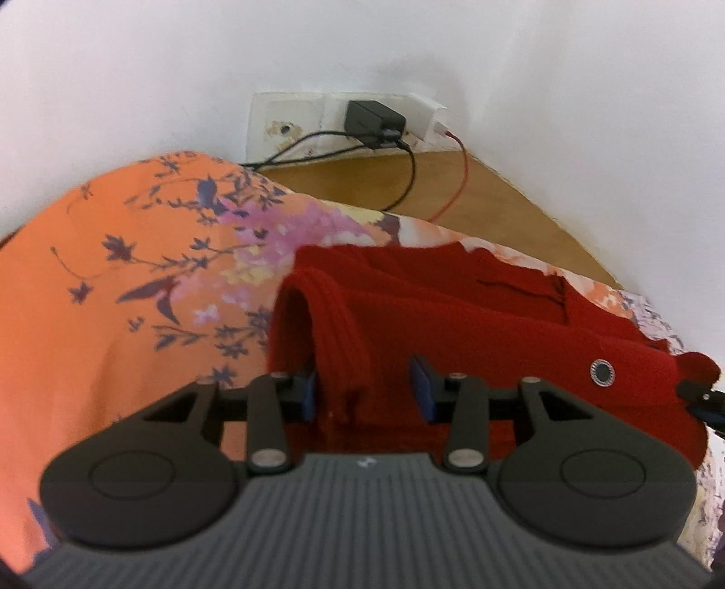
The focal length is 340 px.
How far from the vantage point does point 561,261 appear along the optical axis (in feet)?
1.42

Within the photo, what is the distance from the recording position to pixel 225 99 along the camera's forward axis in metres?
0.28

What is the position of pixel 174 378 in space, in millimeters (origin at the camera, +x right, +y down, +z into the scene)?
(-123, 61, 181)

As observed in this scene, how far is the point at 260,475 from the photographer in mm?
56

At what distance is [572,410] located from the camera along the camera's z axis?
7.7 cm

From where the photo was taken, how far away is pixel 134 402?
6.29 inches

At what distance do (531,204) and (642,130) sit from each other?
243mm

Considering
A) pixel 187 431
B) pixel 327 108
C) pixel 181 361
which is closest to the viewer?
pixel 187 431

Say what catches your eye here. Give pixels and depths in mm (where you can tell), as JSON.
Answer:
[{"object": "floral bedsheet", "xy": [113, 281], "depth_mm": 204}, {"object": "red knitted garment", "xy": [476, 326]}, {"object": "black charger", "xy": [374, 123], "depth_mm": 345}, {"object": "brown wooden strip", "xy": [476, 195], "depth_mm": 484}, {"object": "round button", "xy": [603, 373]}]

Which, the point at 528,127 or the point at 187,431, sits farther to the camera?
the point at 528,127

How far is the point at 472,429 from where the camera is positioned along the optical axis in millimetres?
71

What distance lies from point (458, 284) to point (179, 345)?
0.23 meters

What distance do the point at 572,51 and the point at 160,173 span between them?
0.58 meters

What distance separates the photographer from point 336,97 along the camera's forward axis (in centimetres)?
35.8

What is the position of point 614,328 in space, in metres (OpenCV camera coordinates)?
(0.296, 0.056, 0.330)

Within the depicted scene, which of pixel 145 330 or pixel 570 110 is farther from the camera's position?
pixel 570 110

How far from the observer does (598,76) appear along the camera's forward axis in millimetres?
356

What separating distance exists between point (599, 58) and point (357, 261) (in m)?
0.49
